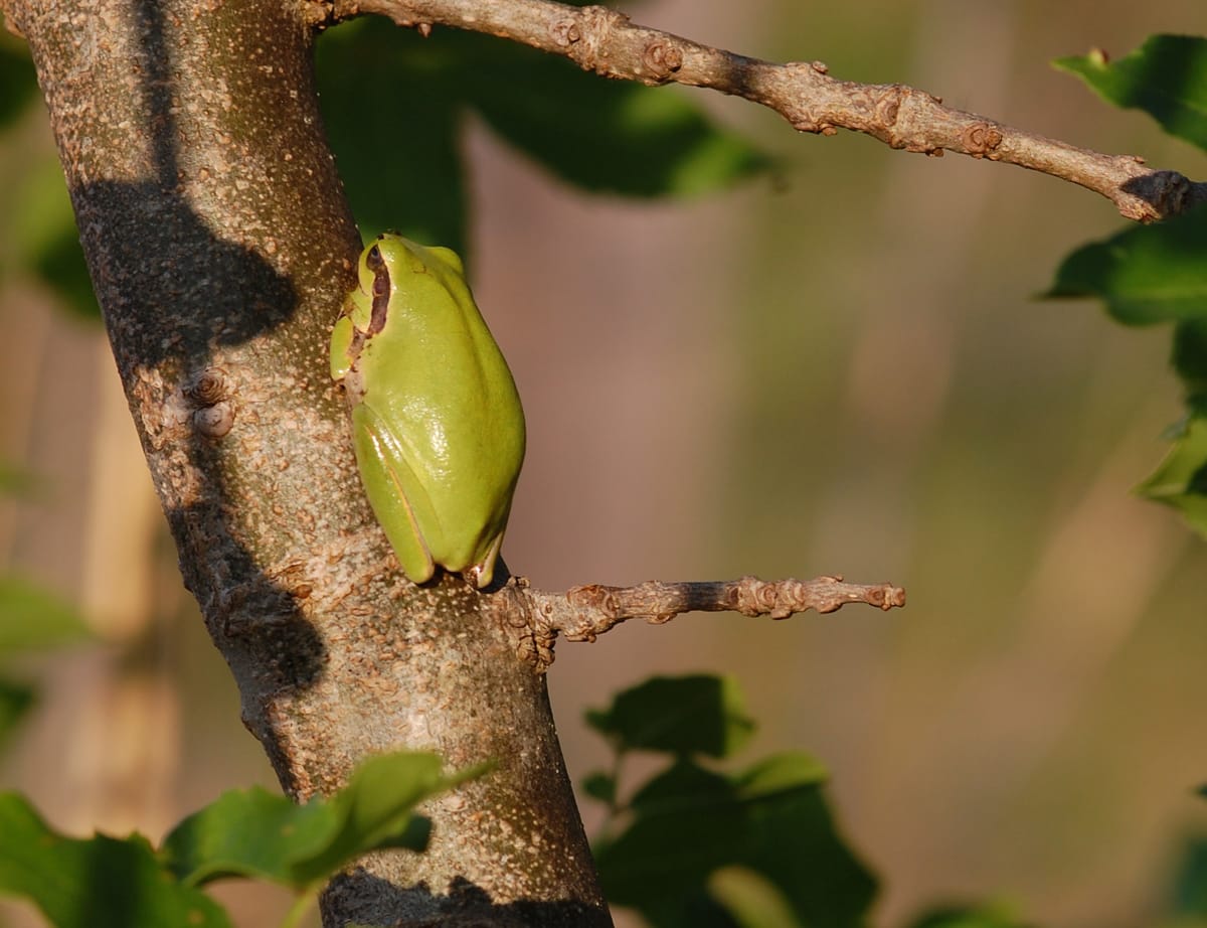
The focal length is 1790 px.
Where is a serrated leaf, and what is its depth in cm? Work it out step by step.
Location: (310, 825)
Opposite edges: (168, 862), (482, 770)
Span in pixels = sqrt((482 - 168)^2 + (862 - 770)^2) = 327 px
True span ≈ 3.6 cm
Depth = focal length * true span / span in pixels = 1790 * 3.6 / 327 = 19.7 cm
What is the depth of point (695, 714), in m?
0.291
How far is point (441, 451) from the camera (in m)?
0.294
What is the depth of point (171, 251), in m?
0.247
